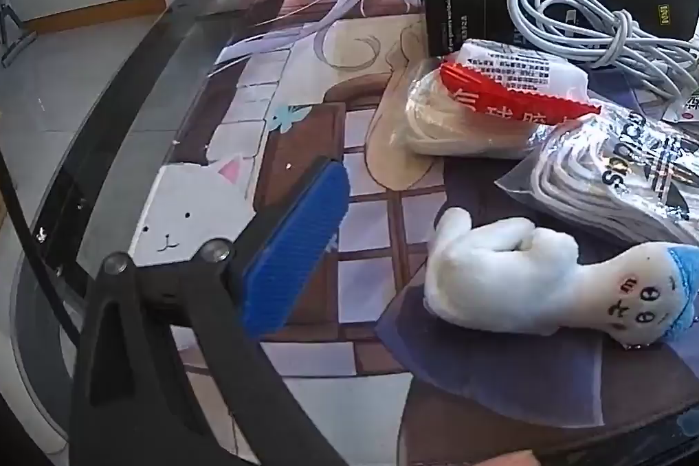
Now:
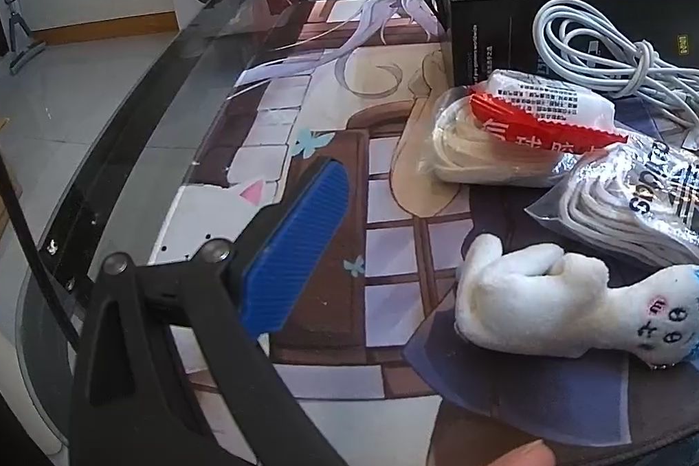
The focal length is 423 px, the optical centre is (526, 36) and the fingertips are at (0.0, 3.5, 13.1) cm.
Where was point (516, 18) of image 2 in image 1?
out of view
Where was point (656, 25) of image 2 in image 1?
out of view
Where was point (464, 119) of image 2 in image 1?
[438, 90]
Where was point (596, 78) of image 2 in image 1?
[573, 48]
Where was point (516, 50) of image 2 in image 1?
[491, 20]
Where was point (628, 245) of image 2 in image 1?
[602, 219]
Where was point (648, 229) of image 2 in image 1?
[622, 203]
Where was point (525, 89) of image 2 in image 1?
[495, 58]
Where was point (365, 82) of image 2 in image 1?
[343, 55]
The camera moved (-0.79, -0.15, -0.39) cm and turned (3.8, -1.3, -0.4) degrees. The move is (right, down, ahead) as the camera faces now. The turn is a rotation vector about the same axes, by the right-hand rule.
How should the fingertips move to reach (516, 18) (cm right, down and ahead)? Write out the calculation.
In image 1: out of view, so can't triangulate
Depth by eye ≈ 21.8 cm
Right of the camera = (x − centre x) × depth / focal length = (516 − 526) × 21.8 / 423 = -0.5 cm
Down from the camera = (y − centre y) × depth / focal length = (18 − 36) × 21.8 / 423 = -0.9 cm
From the fingertips = (right, down, depth) − fingertips = (-0.5, -0.9, 21.8) − (0.0, 3.5, 13.1) = (-0.5, -4.4, 8.7) cm
If I closed now, would that point be between the fingertips? no
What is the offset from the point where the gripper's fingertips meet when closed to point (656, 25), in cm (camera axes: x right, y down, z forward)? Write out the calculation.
In image 1: out of view, so can't triangulate
Depth by eye ≈ 24.6 cm
Right of the camera ≈ 7.8 cm
Down from the camera ≈ -0.7 cm
From the fingertips = (right, down, depth) − fingertips = (7.8, -0.7, 24.6) − (0.0, 3.5, 13.1) = (7.8, -4.2, 11.5) cm
If I closed now, would that point be between the fingertips? no
